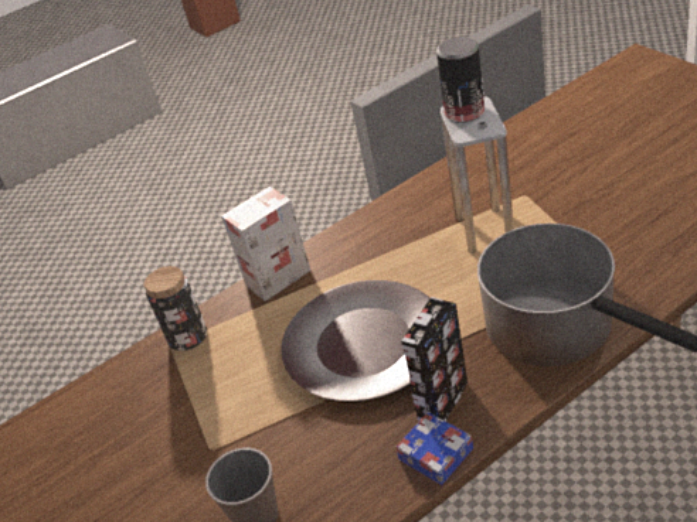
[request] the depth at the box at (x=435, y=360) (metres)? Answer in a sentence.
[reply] I'd say 1.21 m.
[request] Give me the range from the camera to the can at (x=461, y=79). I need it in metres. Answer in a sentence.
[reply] Its depth is about 1.39 m.
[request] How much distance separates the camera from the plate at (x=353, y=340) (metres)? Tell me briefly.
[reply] 1.44 m, roughly.
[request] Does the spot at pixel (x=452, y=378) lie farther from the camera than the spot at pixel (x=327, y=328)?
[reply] nope
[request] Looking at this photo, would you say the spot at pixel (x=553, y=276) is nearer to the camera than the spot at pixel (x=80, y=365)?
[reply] yep
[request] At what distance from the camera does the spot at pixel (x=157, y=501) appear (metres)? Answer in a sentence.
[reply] It's about 1.28 m away.
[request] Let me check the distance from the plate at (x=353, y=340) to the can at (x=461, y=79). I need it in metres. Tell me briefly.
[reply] About 0.45 m, straight-line.
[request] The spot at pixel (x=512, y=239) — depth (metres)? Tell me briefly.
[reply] 1.41 m, roughly.
